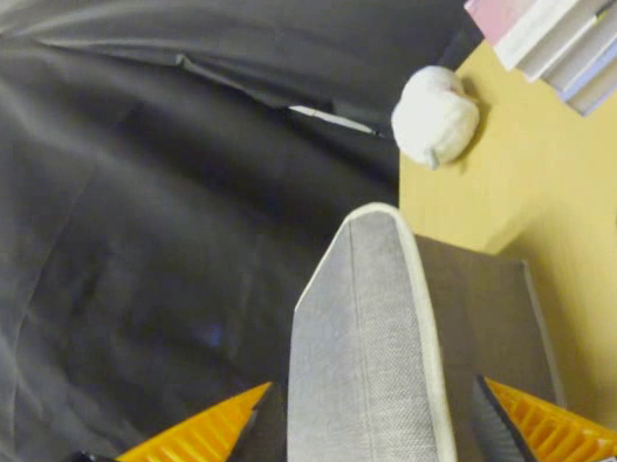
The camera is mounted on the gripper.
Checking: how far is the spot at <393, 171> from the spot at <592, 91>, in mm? about 632 millimeters
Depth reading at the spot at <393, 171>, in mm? about 901 millimeters
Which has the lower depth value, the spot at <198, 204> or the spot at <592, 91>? the spot at <592, 91>
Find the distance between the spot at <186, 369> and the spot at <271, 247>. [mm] about 291 millimeters
